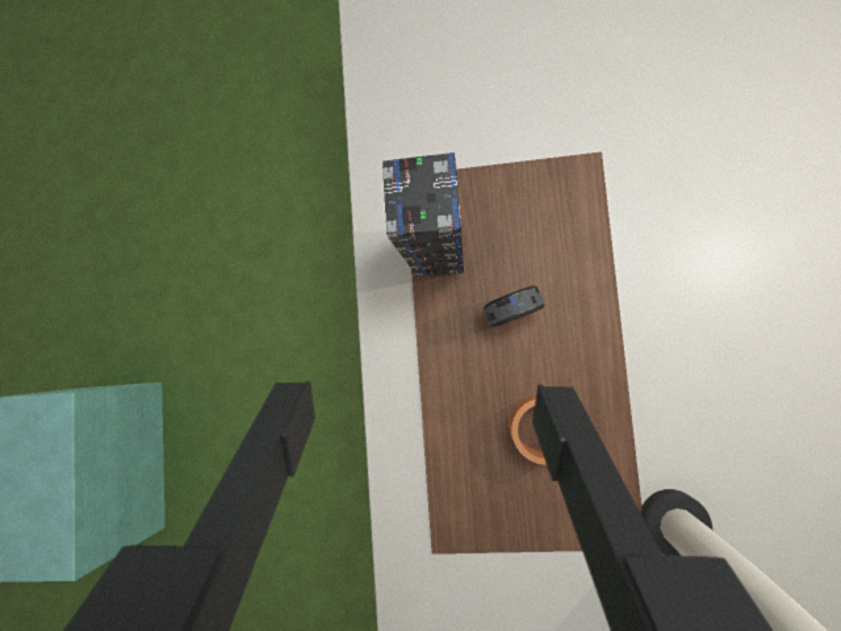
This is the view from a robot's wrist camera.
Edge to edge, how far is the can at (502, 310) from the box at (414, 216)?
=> 2.5 inches
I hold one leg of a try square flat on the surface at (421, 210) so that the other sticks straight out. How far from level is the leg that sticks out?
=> 90 deg
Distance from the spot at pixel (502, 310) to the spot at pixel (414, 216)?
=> 8.6 inches
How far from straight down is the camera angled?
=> 8 deg
